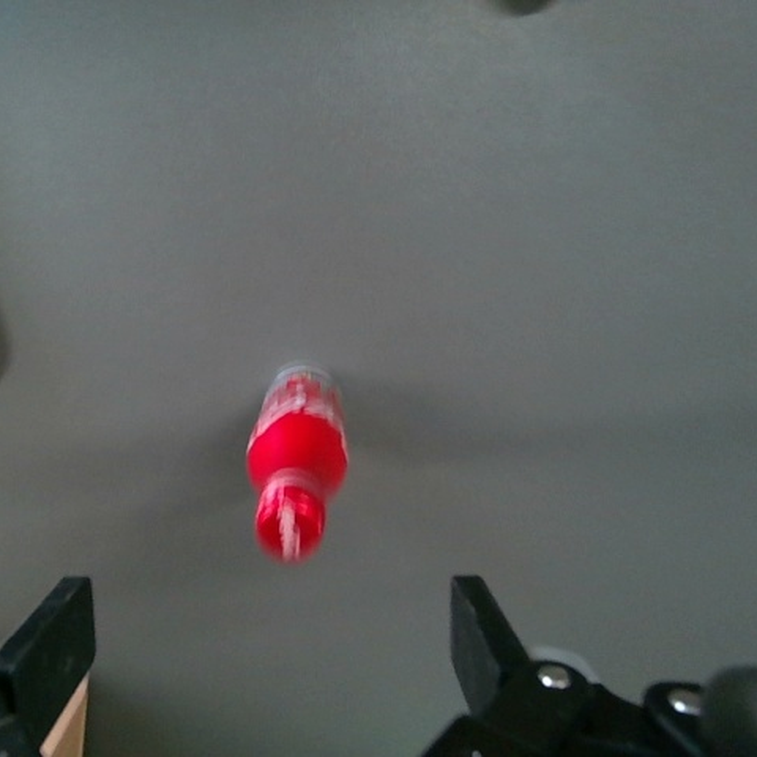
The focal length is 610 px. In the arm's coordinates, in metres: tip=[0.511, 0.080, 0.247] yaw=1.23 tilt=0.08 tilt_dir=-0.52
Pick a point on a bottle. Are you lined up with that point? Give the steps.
Bottle: pixel (298, 458)
Going straight down, the gripper lands at: (288, 428)
Offset right in the image ≈ 0.005 m
Offset up in the image ≈ -0.008 m
Image right, in the arm's axes = (cos(yaw), sin(yaw)) = (cos(1.23), sin(1.23)) = (0.334, 0.942)
Image up, in the arm's axes = (-sin(yaw), cos(yaw)) = (-0.942, 0.334)
Move = offset right · image right + offset up · image up = 0.005 · (0.334, 0.942) + (-0.008) · (-0.942, 0.334) = (0.009, 0.002) m
Goal = tip + move = (0.511, 0.080) + (0.009, 0.002) = (0.520, 0.082) m
Distance to move = √(0.009² + 0.002²) = 0.009 m
Lined up (within 0.02 m)? 0.009 < 0.02, so yes
